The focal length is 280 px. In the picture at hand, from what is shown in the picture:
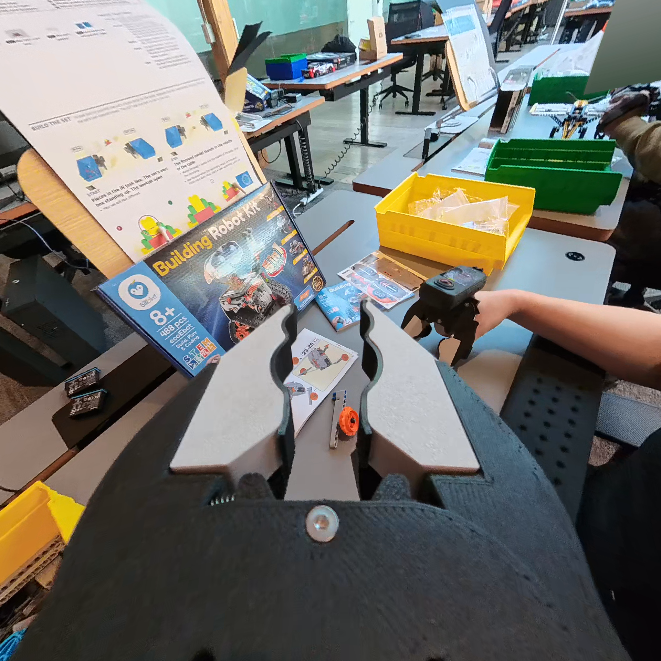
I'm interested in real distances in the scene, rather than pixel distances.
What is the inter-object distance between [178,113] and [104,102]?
9.4 cm

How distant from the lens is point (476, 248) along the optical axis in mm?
555

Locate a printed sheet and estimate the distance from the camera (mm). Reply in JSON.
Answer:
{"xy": [114, 118], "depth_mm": 380}

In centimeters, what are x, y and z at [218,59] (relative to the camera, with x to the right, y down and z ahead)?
(-100.0, -241.9, 247.4)

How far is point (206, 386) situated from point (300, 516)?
50 mm

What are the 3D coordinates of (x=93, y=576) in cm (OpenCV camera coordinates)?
(-4.0, 4.2, 4.7)

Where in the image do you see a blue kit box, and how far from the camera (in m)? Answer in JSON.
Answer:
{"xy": [214, 282], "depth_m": 0.426}

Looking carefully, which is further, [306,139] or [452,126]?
[306,139]

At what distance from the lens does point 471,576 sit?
4.4 centimetres

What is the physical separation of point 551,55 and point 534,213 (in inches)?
76.23

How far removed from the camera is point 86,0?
0.387m

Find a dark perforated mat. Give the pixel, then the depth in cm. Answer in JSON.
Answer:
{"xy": [551, 400], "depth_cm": 38.5}

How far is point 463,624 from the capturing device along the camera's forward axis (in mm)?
39

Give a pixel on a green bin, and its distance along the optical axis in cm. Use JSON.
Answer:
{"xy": [554, 175], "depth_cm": 66.8}

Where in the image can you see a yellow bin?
(450,221)

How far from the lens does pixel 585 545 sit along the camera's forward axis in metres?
0.292

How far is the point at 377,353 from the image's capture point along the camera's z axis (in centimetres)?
9.8

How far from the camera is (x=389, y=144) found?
319.5 centimetres

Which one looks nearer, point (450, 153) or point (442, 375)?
point (442, 375)

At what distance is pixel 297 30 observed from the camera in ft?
13.865

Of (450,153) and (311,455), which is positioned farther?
(450,153)

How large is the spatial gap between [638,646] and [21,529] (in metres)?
0.618
